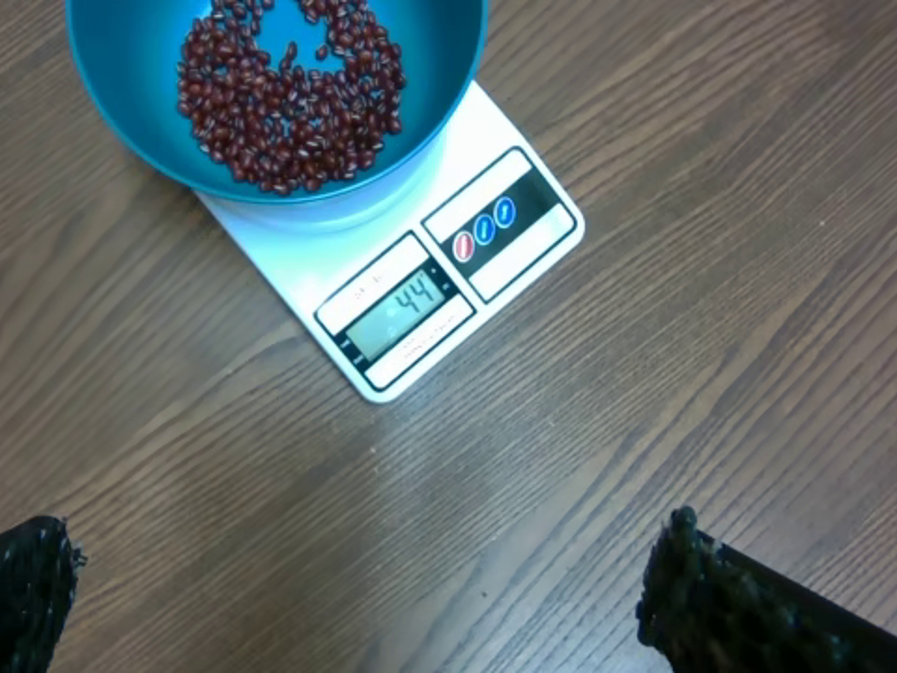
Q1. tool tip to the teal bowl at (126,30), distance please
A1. approx. 10 in

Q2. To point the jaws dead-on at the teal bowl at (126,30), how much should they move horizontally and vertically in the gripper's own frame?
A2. left: 4 in and up: 3 in

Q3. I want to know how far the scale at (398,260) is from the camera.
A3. approx. 12 in

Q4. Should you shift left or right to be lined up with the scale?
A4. right

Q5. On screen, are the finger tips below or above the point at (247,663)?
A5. above

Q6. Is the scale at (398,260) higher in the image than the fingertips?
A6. yes

